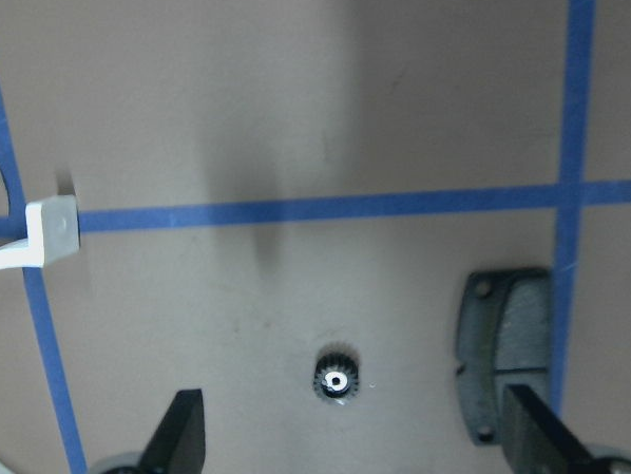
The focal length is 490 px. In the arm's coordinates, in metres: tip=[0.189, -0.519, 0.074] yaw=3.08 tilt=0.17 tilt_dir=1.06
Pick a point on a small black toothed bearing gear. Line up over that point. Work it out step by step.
Small black toothed bearing gear: pixel (336, 374)
Spot straight below the gripper: (349, 302)
Offset right in the image ≈ -0.007 m
Offset up in the image ≈ -0.037 m
Image right, in the arm's axes = (cos(yaw), sin(yaw)) = (cos(3.08), sin(3.08)) = (-0.998, 0.062)
Image up, in the arm's axes = (-sin(yaw), cos(yaw)) = (-0.062, -0.998)
Move = offset right · image right + offset up · image up = -0.007 · (-0.998, 0.062) + (-0.037) · (-0.062, -0.998) = (0.009, 0.036) m
Goal = tip + move = (0.189, -0.519) + (0.009, 0.036) = (0.198, -0.483) m
Distance to move = √(0.009² + 0.036²) = 0.037 m
Lined up to begin with (within 0.02 m)? 0.037 ≥ 0.02, so no
